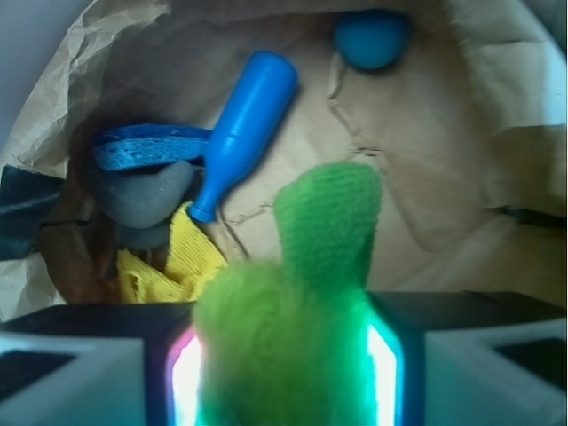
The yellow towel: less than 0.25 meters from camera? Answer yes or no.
yes
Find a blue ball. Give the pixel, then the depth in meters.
<370, 37>, 0.157 meters
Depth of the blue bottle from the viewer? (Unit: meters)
about 0.172 meters
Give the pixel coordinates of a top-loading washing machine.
can't see any top-loading washing machine
